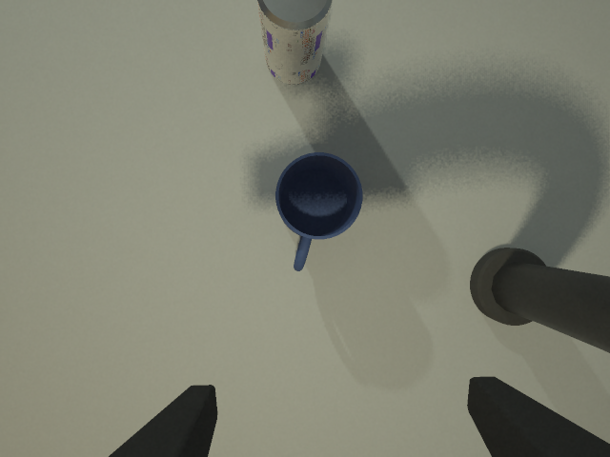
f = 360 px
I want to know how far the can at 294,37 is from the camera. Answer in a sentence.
It's roughly 322 mm from the lens.
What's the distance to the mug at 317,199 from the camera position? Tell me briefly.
About 422 mm.
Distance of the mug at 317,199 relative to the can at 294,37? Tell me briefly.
Estimated: 172 mm.
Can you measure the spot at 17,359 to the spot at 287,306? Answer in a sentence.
It comes to 311 mm.
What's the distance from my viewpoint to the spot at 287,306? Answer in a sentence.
It's roughly 423 mm from the lens.
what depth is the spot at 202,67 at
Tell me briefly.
Somewhere near 423 mm.
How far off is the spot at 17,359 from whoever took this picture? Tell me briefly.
Looks like 409 mm.
